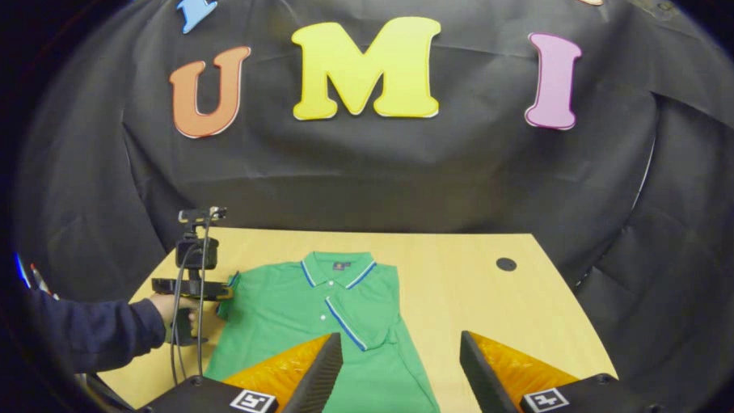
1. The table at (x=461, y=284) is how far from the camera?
0.519 meters.
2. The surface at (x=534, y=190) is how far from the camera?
0.611 meters.
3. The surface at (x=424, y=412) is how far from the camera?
0.251 meters.
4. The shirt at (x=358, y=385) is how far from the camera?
0.307 meters.
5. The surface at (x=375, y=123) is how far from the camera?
0.597 meters.
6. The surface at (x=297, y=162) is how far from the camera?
0.659 meters.
